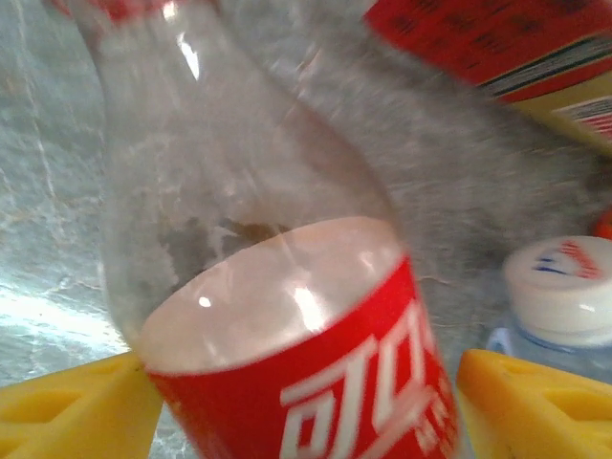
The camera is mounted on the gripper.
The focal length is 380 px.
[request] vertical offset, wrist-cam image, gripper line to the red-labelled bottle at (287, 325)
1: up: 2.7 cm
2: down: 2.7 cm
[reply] 1
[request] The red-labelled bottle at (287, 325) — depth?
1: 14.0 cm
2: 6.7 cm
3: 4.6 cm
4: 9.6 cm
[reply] 2
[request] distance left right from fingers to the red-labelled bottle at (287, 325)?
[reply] left: 0.4 cm
